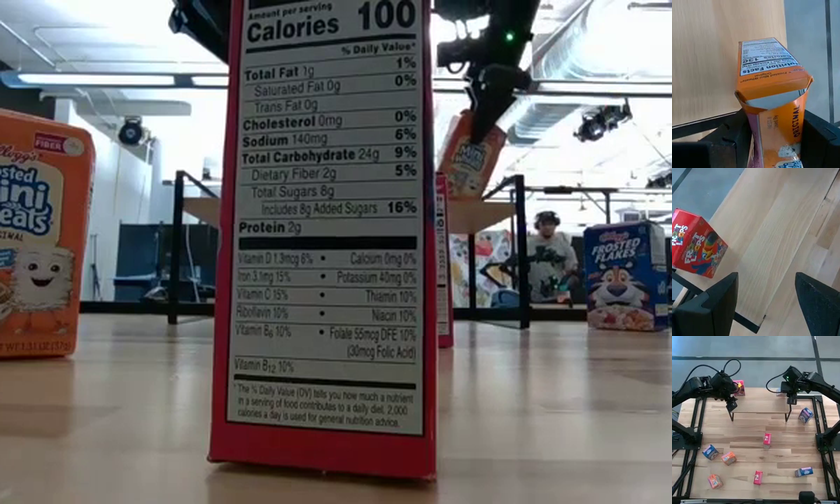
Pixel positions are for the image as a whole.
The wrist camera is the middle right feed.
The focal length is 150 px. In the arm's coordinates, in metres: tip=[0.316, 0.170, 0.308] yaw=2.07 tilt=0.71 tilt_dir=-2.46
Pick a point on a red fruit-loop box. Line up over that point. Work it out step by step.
Red fruit-loop box: at (689, 244)
Going straight down, the gripper lands at: (778, 300)
Gap right in the picture: about -0.104 m
Gap up in the picture: about 0.058 m
Picture right, in the arm's axes = (cos(yaw), sin(yaw)) = (cos(2.07), sin(2.07)) = (-0.479, 0.878)
Picture up, in the arm's axes = (-sin(yaw), cos(yaw)) = (-0.878, -0.479)
Move = gap right * picture right + gap up * picture up = -0.104 * (-0.479, 0.878) + 0.058 * (-0.878, -0.479) = (-0.001, -0.119) m
Target = tip + move = (0.316, 0.170) + (-0.001, -0.119) = (0.315, 0.051) m
Length of the move = sqrt((-0.001)^2 + (-0.119)^2) = 0.119 m
Lined up to begin with (within 0.02 m)? 0.119 >= 0.02, so no
